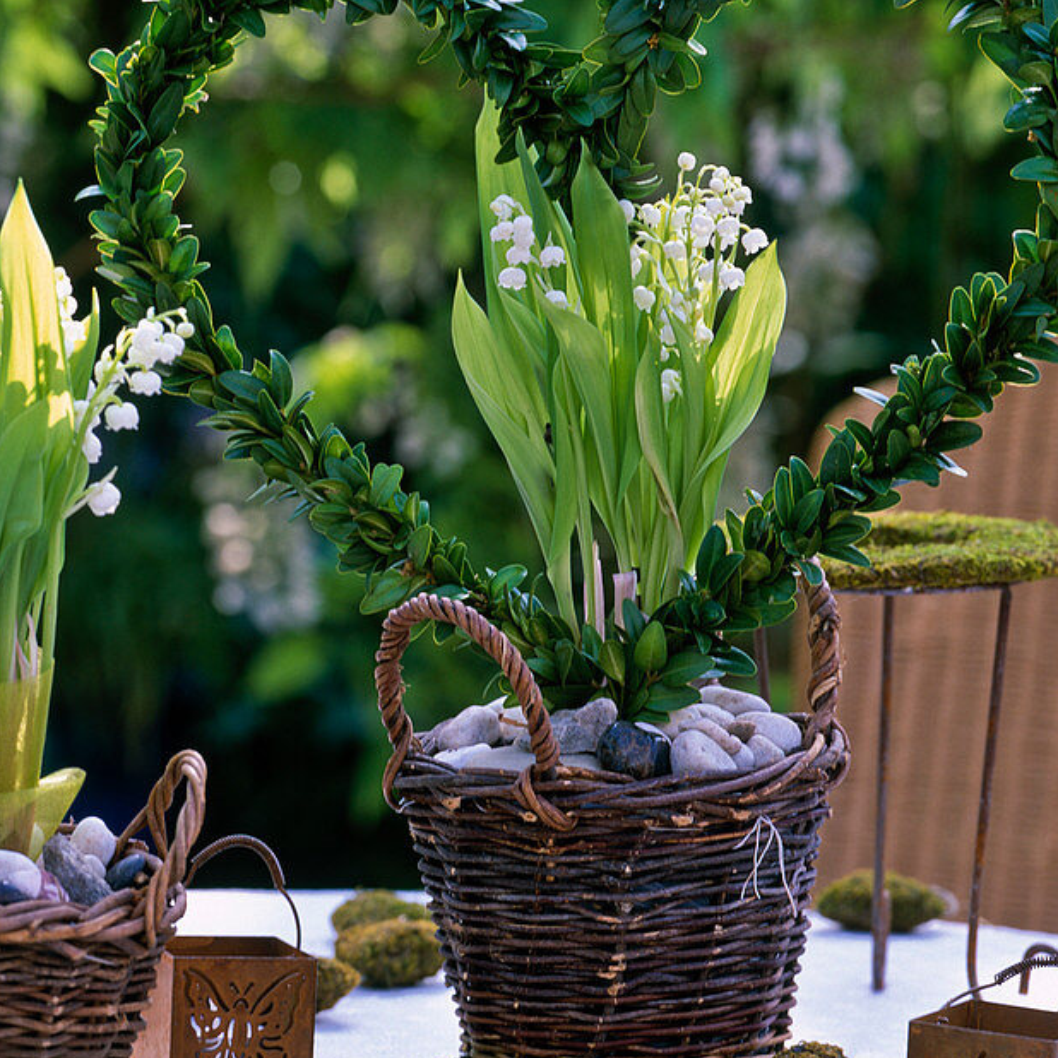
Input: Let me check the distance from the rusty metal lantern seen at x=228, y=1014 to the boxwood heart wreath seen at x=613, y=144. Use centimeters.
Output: They're about 33.6 centimetres apart.
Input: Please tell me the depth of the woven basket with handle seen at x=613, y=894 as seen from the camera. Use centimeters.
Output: The depth is 102.2 centimetres.
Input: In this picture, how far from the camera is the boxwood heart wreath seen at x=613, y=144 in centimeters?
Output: Roughly 110.3 centimetres from the viewpoint.
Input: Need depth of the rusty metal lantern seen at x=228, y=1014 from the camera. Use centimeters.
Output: Roughly 107.8 centimetres.
